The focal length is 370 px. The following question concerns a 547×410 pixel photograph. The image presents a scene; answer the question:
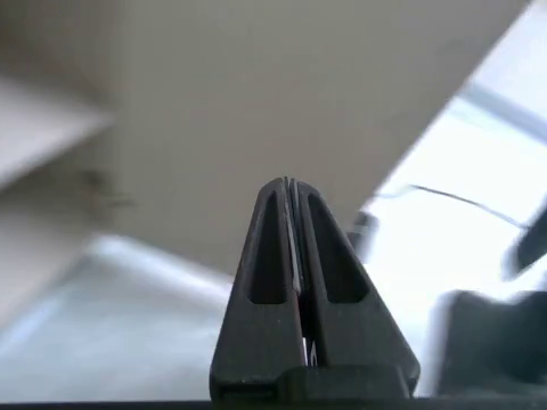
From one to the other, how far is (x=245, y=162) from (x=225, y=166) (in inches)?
1.26

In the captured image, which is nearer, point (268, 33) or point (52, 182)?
point (268, 33)

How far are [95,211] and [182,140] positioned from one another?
0.26 metres

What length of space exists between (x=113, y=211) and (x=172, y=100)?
0.26 meters

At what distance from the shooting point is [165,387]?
2.215ft

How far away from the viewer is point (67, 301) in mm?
698

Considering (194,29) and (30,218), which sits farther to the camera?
(30,218)

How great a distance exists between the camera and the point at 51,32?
0.46 meters

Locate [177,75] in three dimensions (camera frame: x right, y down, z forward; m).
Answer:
(-0.114, -0.152, 0.436)

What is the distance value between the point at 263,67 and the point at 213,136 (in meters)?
0.12

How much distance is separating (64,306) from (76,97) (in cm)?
41.0

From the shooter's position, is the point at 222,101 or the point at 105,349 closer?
the point at 222,101

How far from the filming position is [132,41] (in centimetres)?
42.3

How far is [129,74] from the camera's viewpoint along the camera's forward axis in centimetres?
45.2

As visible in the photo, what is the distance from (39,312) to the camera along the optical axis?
2.187 feet

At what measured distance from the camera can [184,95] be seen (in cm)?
45.0

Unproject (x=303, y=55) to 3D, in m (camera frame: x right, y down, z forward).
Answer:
(0.031, -0.155, 0.386)

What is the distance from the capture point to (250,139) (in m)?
0.47

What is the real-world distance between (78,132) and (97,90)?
0.06 metres

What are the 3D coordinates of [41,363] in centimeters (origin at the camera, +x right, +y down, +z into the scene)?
(-39.9, 27.4, 61.9)

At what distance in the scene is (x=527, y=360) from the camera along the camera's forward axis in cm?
37.1
